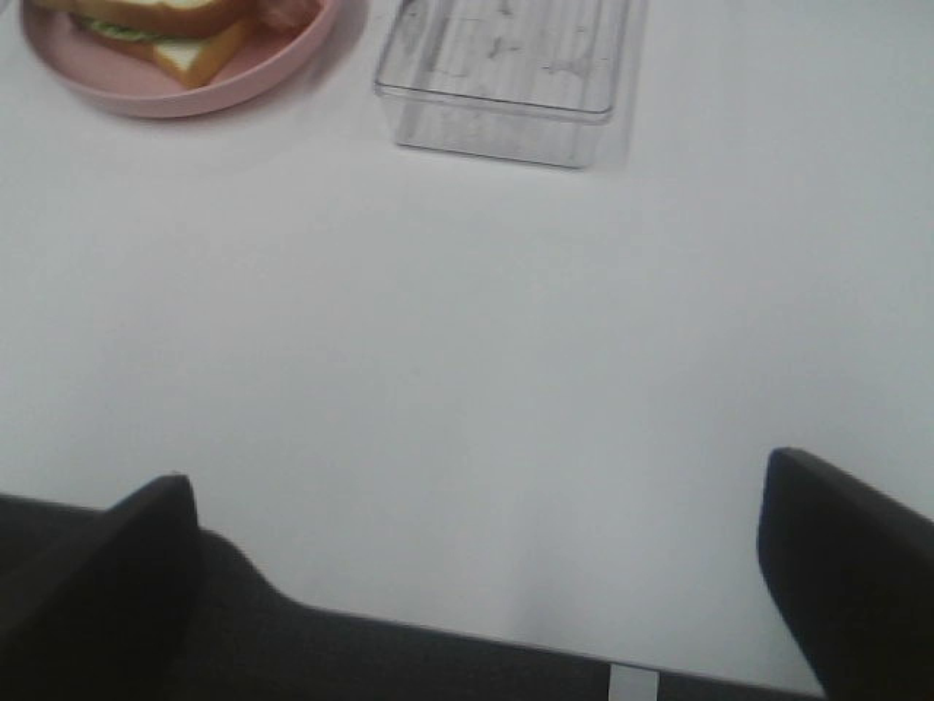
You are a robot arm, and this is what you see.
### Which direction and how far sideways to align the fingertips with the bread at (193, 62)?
0.158 m to the left.

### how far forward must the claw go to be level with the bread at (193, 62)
0.374 m.

